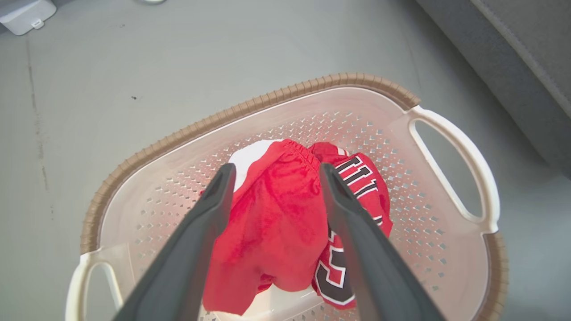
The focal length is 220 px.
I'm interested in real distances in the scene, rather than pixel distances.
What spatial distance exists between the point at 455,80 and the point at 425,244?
0.303 metres

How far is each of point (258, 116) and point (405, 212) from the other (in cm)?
19.8

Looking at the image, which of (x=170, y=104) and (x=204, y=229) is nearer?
(x=204, y=229)

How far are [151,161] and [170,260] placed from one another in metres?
0.142

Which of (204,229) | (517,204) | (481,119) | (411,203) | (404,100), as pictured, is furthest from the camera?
(481,119)

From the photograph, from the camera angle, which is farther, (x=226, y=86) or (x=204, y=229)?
(x=226, y=86)

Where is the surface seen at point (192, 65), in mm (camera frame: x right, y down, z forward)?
(-166, -158, 381)

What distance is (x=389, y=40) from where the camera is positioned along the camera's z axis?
1.278 ft

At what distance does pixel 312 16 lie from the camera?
405mm

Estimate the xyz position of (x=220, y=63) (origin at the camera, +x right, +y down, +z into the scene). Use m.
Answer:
(-0.116, -0.161, 0.381)

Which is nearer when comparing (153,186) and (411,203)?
(153,186)

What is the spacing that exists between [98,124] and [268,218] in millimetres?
366

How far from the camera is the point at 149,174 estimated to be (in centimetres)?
18.3

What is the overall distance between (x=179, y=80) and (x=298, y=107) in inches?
10.72

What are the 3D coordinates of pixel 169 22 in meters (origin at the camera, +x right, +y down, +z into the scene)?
(-0.225, -0.254, 0.407)

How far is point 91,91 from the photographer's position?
37.1 cm

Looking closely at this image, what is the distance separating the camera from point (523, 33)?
0.786 feet

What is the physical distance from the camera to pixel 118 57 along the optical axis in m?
0.388

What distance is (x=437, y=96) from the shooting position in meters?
0.360

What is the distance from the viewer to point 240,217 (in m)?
0.179

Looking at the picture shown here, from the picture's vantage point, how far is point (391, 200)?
266 mm

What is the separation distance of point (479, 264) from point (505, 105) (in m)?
0.294

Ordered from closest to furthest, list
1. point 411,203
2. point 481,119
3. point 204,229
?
1. point 204,229
2. point 411,203
3. point 481,119
